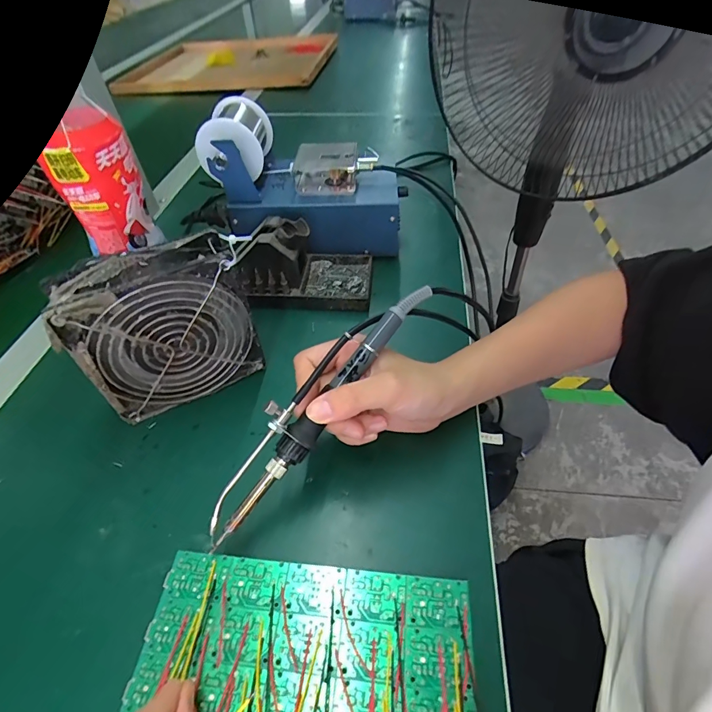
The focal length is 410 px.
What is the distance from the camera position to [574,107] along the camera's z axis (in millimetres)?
537

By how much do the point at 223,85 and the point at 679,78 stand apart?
91.2 centimetres

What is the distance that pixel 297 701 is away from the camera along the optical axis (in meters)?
0.205

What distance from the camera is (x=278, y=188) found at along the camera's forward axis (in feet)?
1.466

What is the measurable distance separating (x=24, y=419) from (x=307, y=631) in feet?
0.929

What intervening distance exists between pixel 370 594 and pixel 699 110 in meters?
0.743

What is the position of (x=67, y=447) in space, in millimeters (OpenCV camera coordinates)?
(-222, 70, 316)

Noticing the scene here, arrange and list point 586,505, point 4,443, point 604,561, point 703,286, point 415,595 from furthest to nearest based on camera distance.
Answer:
1. point 586,505
2. point 604,561
3. point 4,443
4. point 703,286
5. point 415,595

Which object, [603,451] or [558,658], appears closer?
[558,658]

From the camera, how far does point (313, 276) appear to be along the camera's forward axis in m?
0.447

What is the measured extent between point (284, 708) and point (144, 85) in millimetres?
1235

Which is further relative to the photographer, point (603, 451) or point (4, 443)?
point (603, 451)

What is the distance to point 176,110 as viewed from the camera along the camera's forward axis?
1048 millimetres

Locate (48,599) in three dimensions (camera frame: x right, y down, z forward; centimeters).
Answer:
(-18.8, 14.9, 25.1)

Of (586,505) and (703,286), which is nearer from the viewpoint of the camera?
(703,286)

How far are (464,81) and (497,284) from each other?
1254 millimetres

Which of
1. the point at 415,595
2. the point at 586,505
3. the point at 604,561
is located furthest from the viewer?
the point at 586,505

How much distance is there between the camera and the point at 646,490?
1053 millimetres

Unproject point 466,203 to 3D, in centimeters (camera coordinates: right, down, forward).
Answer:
(58.4, -80.7, 217.7)

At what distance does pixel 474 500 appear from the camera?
286 mm

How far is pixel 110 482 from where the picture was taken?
29.9 centimetres

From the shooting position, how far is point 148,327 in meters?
0.283

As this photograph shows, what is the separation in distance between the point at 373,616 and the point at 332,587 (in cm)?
2.8
